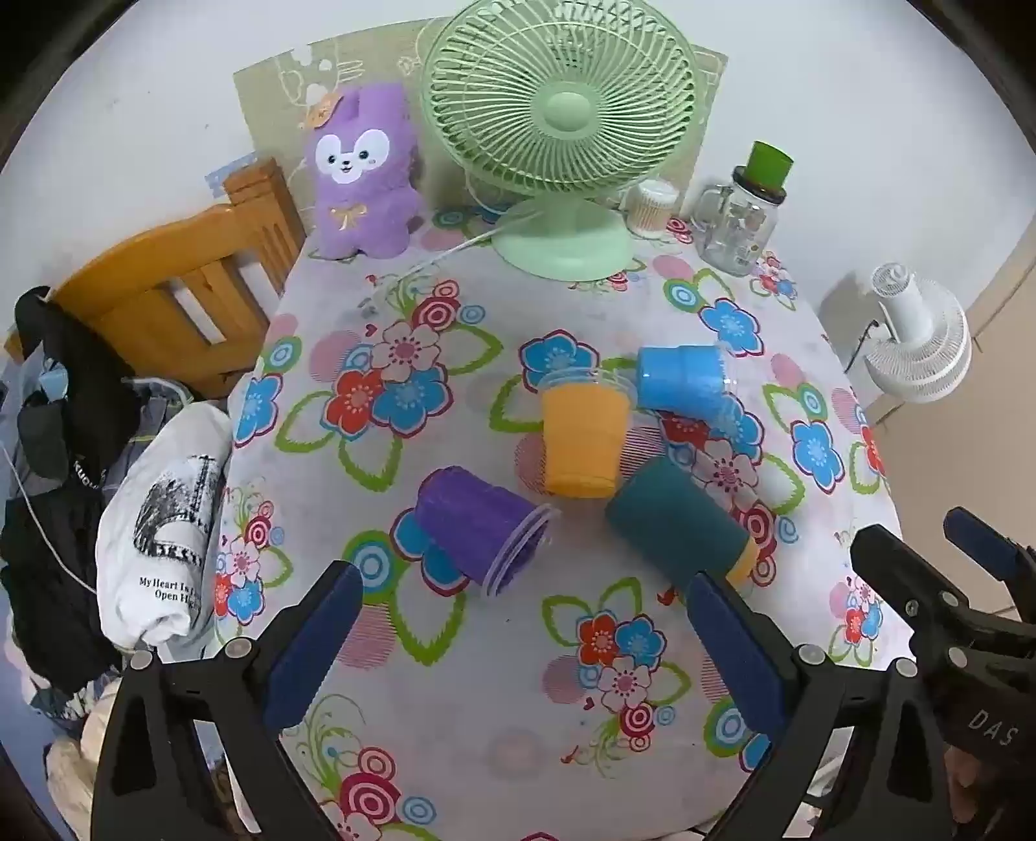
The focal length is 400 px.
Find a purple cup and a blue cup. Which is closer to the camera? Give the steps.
Purple cup: pixel (491, 532), depth: about 23.0 cm
Blue cup: pixel (685, 381), depth: about 29.8 cm
Comparison: 23.0 < 29.8
Closer: purple cup
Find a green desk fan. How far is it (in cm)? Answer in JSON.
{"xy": [551, 123], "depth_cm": 21.6}
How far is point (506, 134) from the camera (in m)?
0.229
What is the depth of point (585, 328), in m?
0.386
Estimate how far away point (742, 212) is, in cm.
36.2
